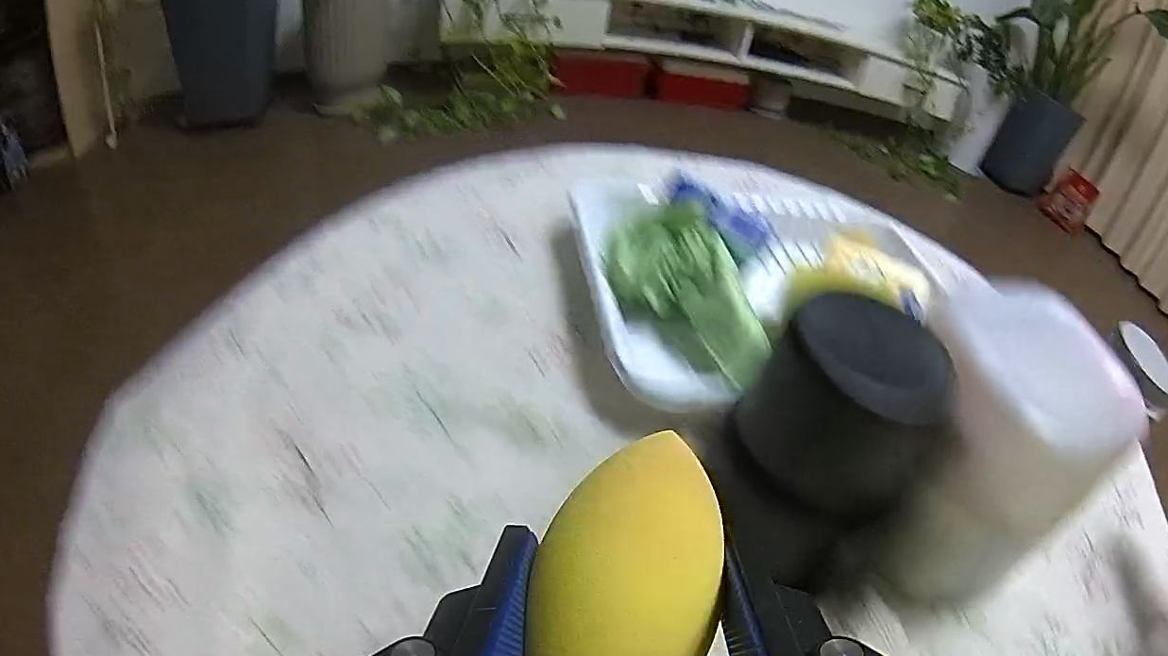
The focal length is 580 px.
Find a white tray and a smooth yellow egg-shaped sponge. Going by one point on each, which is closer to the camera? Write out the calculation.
White tray: pixel (635, 368), depth ≈ 26.1 cm
Smooth yellow egg-shaped sponge: pixel (625, 581), depth ≈ 9.5 cm
Compare the depths: 9.5 < 26.1
Closer to the camera: smooth yellow egg-shaped sponge
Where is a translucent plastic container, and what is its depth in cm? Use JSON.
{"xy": [1050, 411], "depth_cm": 16.2}
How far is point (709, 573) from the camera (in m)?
0.101
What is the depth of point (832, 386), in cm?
16.6
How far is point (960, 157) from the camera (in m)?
2.096
